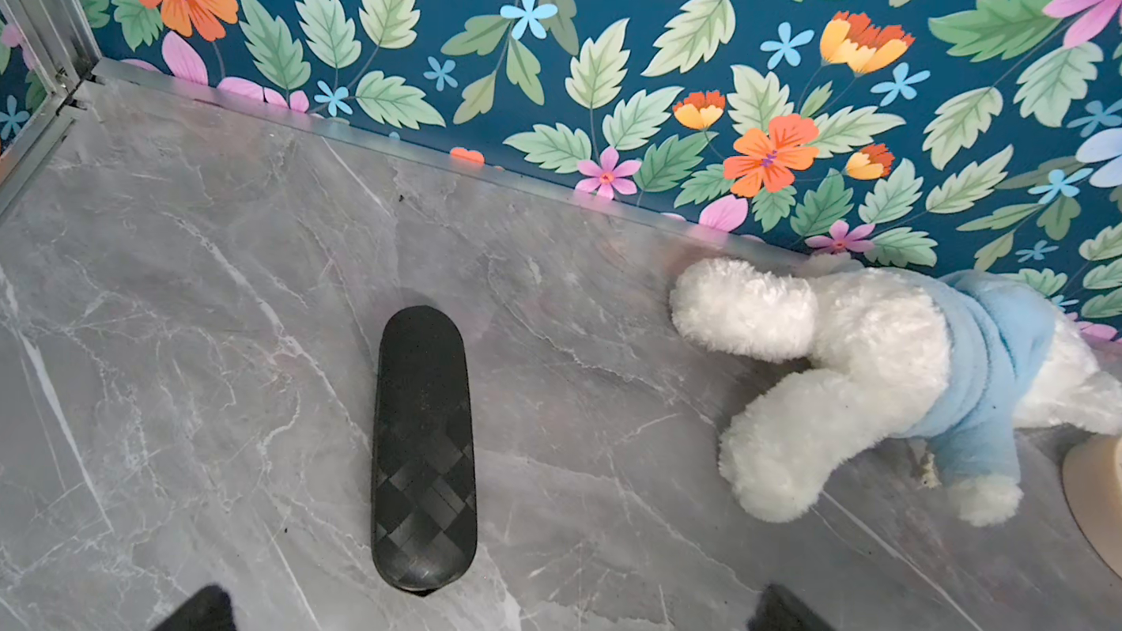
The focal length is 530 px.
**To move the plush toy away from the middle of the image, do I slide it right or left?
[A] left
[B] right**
[B]

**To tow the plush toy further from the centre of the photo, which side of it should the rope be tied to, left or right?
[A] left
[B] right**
[B]

